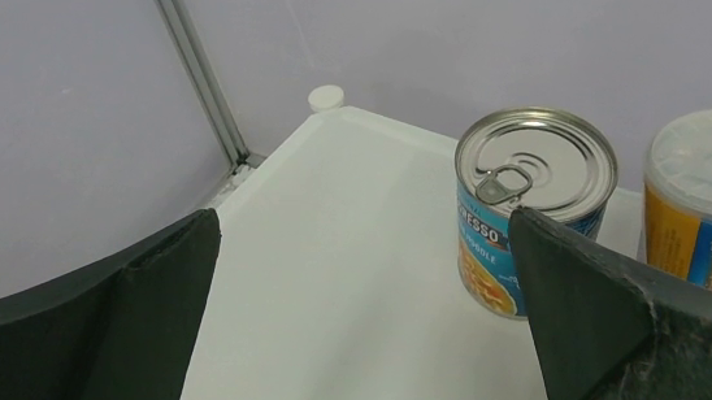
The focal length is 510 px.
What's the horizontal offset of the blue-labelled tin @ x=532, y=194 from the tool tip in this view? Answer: 8.7 cm right.
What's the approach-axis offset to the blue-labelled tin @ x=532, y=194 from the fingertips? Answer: 7.3 cm.
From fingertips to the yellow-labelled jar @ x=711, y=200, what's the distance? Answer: 15.1 cm.
